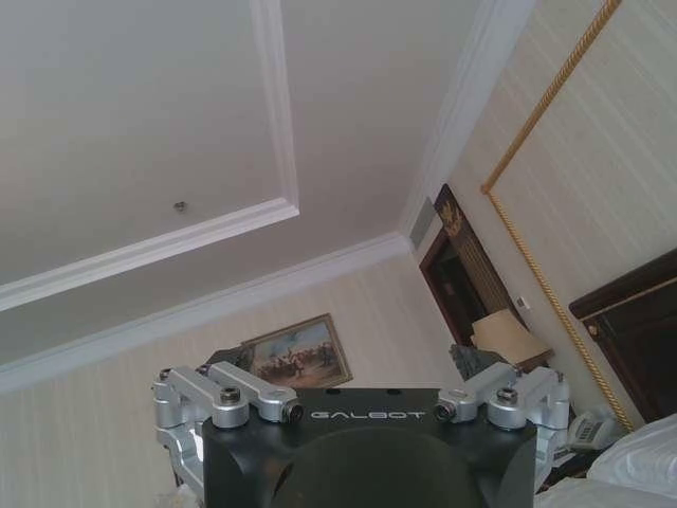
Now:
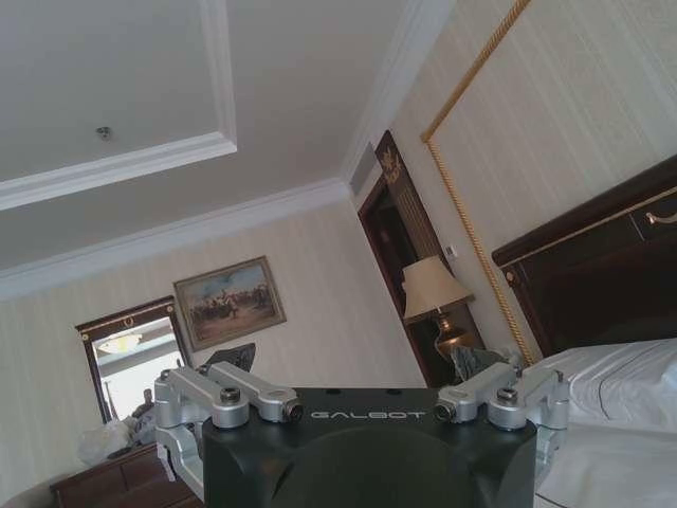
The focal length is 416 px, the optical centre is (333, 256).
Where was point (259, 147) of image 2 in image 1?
[320, 209]
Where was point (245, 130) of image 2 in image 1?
[307, 194]
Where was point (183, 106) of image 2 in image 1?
[250, 177]
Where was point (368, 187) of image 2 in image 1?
[429, 240]
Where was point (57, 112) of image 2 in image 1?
[142, 192]
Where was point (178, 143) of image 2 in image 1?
[245, 210]
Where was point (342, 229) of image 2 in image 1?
[404, 282]
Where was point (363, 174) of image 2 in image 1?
[422, 227]
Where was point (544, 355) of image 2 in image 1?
[645, 419]
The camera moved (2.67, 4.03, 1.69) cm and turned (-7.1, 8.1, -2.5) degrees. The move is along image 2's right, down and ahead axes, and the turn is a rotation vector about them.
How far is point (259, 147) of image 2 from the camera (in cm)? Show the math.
Match in image 1: (320, 209)
Lens distortion: small
Without the rotation = (320, 209) rotated by (7.1, -8.1, 2.5) degrees = (263, 153)
Disparity in y = 153 − 147 = 6 px, too small to triangulate
Depth by eye ≈ 296.0 cm
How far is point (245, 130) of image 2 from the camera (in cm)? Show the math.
Match in image 1: (307, 194)
Lens distortion: small
Without the rotation = (307, 194) rotated by (7.1, -8.1, 2.5) degrees = (249, 136)
Disparity in y = 136 − 130 = 6 px, too small to triangulate
Depth by eye ≈ 270.2 cm
